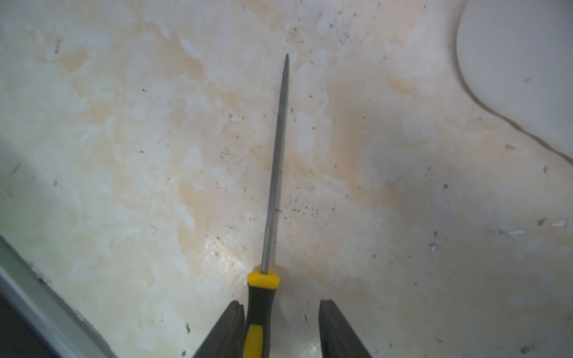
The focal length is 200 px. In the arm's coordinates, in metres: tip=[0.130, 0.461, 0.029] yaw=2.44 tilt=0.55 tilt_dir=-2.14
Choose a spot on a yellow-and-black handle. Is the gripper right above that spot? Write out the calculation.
Yellow-and-black handle: pixel (263, 284)
Where the gripper would land: (286, 289)
Offset right in the picture ≈ -0.012 m
Offset up in the picture ≈ 0.005 m
Picture right, in the arm's axes = (cos(yaw), sin(yaw)) = (cos(2.44), sin(2.44)) = (-0.764, 0.645)
Picture up, in the arm's axes = (-sin(yaw), cos(yaw)) = (-0.645, -0.764)
Move = offset right × picture right + offset up × picture up = -0.012 × (-0.764, 0.645) + 0.005 × (-0.645, -0.764) = (0.006, -0.012) m
New position = tip + move = (0.130, 0.461) + (0.006, -0.012) = (0.136, 0.449) m
Distance to move = √(0.006² + (-0.012)²) = 0.013 m
Lined up (within 0.02 m)? 0.013 < 0.02, so yes
